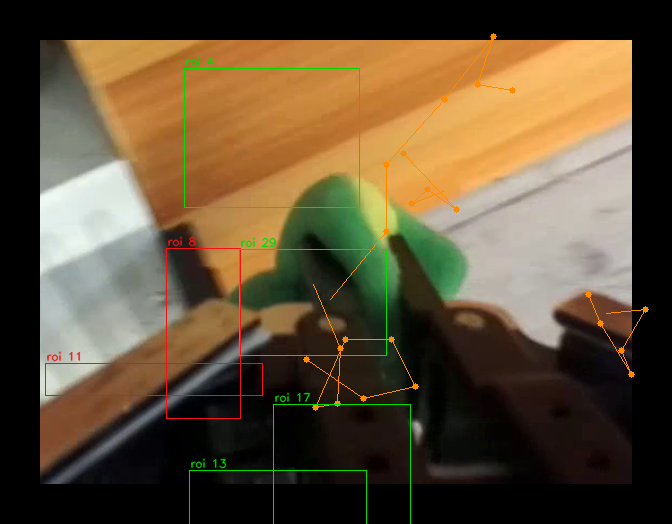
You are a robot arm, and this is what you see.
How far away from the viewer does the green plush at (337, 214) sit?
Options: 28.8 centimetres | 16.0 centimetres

16.0 centimetres

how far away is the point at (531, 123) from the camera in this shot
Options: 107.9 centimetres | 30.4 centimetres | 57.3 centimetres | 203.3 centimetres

30.4 centimetres

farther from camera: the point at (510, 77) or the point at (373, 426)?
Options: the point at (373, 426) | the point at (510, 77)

the point at (510, 77)

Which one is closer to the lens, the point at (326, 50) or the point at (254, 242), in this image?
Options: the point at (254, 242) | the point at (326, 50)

the point at (326, 50)

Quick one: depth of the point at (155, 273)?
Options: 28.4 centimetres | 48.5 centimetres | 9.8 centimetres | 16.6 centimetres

28.4 centimetres

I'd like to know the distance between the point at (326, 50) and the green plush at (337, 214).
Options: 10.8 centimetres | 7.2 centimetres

10.8 centimetres

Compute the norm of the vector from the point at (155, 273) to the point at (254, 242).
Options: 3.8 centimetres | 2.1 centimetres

3.8 centimetres

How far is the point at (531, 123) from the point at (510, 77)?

2.4 centimetres

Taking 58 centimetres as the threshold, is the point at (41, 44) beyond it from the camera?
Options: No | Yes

No

